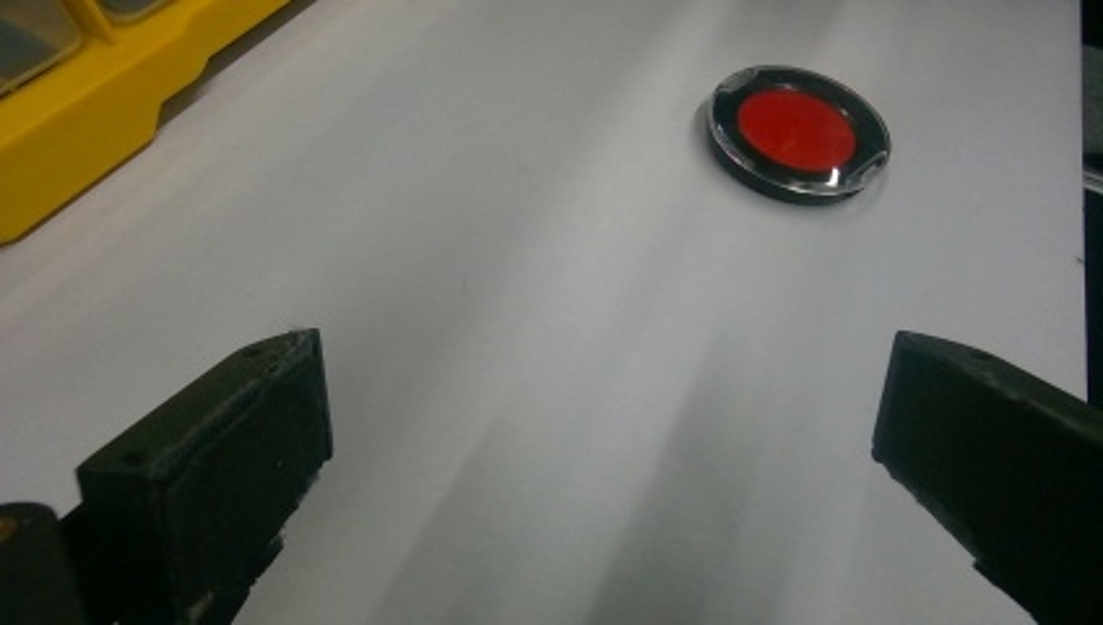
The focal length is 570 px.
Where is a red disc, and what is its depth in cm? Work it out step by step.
Position in the image: (794, 126)
Edges: (742, 102), (849, 156)
Size in the image = √((849 − 742)² + (156 − 102)²) = 120 px
Physical size ≈ 3.9 cm
Distance = focal length × physical size / size in the image = 570 × 3.9 / 120 = 18.5 cm
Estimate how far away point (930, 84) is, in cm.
22.0
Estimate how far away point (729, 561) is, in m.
0.125
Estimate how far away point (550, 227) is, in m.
0.172
